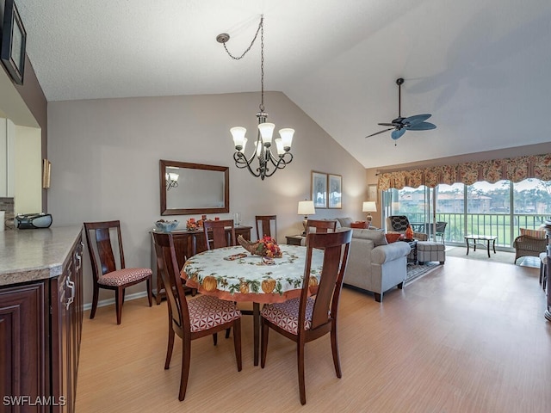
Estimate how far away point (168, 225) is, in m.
3.33
